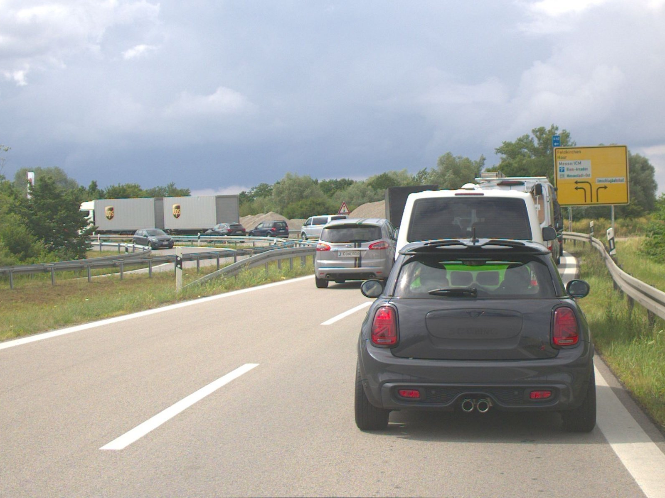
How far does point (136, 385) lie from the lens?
13688 millimetres

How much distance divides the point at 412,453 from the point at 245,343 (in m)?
8.84

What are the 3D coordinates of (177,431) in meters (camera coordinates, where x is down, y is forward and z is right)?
(1.36, 10.66, -1.16)

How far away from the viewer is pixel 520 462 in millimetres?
9212

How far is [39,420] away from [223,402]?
5.68 ft

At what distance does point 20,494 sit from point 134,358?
8358mm

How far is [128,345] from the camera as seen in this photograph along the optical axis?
18324mm

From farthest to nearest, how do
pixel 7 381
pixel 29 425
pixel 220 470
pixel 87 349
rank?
pixel 87 349, pixel 7 381, pixel 29 425, pixel 220 470

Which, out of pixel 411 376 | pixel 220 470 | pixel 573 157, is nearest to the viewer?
pixel 220 470

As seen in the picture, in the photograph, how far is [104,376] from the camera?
14612mm

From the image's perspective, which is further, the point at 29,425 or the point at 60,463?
the point at 29,425

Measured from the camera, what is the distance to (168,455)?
9536 mm

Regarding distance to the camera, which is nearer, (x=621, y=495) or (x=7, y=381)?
(x=621, y=495)

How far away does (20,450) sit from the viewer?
9.74 m

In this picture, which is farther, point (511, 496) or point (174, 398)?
point (174, 398)

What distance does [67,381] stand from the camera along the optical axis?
14.0m

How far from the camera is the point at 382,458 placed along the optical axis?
9.44 m

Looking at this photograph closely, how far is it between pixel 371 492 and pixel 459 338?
205 centimetres

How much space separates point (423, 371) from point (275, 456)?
1.21 meters

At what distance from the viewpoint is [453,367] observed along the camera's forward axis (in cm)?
1001

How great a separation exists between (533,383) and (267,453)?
1903mm

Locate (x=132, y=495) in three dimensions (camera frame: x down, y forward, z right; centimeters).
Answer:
(139, 811, -114)

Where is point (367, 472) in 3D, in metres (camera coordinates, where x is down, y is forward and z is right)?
(1.38, 8.80, 0.22)
